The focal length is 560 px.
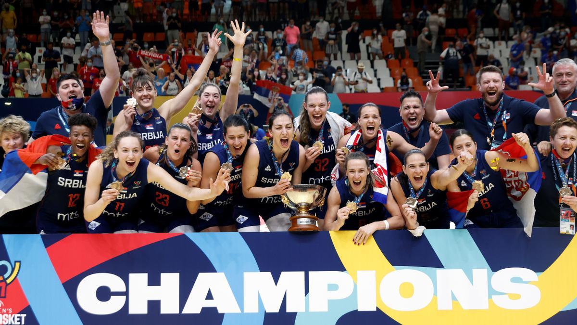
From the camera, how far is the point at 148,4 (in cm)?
1950

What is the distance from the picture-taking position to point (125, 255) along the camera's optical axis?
429 centimetres

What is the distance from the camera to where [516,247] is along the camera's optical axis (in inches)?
173

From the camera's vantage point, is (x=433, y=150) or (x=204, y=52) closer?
(x=433, y=150)

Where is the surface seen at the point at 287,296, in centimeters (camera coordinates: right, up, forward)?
(-1, -103, 427)

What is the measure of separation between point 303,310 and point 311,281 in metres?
0.23

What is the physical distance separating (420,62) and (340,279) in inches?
592

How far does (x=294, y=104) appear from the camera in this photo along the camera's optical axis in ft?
41.8

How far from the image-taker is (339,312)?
168 inches

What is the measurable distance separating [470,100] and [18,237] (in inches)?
179

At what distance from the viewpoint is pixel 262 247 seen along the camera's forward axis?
4.33m

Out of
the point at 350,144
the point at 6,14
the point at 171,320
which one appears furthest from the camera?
the point at 6,14

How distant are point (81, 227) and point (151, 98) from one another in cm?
152

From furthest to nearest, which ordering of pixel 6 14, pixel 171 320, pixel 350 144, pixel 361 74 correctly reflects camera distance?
pixel 6 14 → pixel 361 74 → pixel 350 144 → pixel 171 320

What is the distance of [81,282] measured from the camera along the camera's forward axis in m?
4.26

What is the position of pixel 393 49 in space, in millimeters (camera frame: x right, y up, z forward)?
(3526, 3792, 18625)

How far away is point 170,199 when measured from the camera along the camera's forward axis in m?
4.91

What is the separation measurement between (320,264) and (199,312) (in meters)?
1.00

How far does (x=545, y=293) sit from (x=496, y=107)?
210 cm

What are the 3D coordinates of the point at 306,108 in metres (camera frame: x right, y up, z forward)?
(0.17, 0.53, 5.45)

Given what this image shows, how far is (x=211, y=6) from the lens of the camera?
63.5 feet

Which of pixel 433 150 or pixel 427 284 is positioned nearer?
pixel 427 284

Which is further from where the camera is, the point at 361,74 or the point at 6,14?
the point at 6,14
